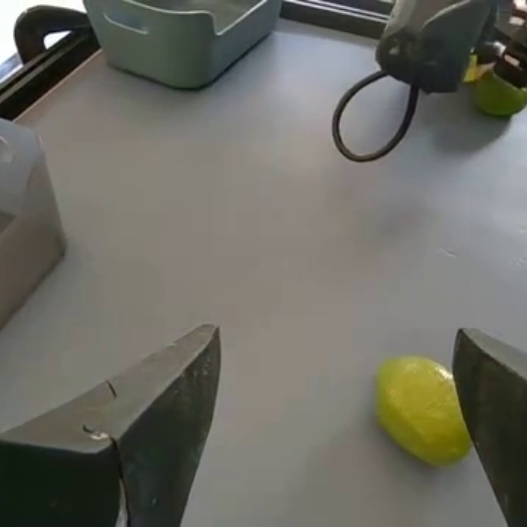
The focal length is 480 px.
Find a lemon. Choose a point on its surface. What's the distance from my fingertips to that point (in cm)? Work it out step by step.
Where the fingertips would meet: pixel (330, 352), depth: about 11.0 cm
Lemon: pixel (420, 417), depth: about 23.1 cm
Ahead = object depth - fingertip depth = 23.1 - 11.0 = 12.1 cm
Right of the fingertips: about 5.5 cm
Down from the fingertips: about 5.4 cm
Total distance = sqrt(ahead^2 + right^2 + down^2) = sqrt(12.1^2 + 5.5^2 + 5.4^2) = 14.3 cm
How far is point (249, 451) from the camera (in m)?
0.25
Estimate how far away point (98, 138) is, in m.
0.40
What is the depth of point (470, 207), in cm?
37.8
